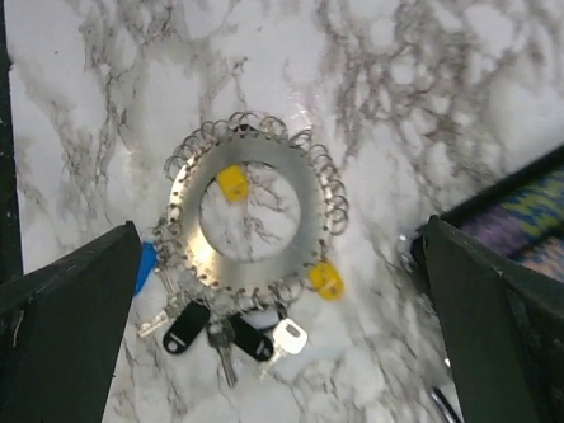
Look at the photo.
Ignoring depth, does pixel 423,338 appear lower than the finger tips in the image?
yes
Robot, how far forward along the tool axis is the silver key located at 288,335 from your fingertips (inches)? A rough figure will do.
about 3 inches
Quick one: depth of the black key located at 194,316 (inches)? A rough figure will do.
about 16 inches
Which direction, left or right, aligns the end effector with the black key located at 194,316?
left
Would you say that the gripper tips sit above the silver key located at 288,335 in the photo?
yes
